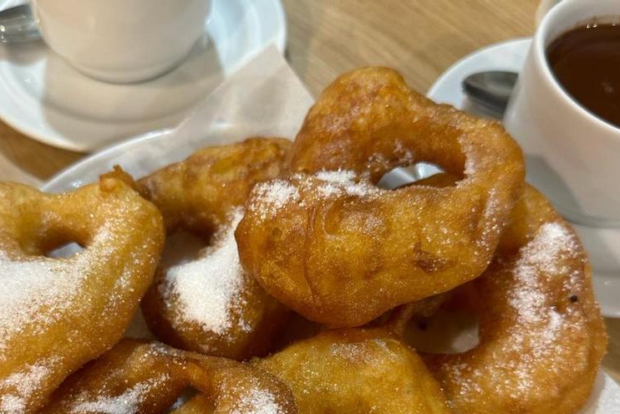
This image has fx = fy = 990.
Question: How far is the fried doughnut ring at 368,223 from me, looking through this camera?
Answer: about 303 mm

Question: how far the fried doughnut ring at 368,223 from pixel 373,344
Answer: about 39 mm

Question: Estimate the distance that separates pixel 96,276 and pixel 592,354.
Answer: about 160 mm

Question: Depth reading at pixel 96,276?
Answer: about 317 mm

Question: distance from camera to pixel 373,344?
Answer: about 312 mm

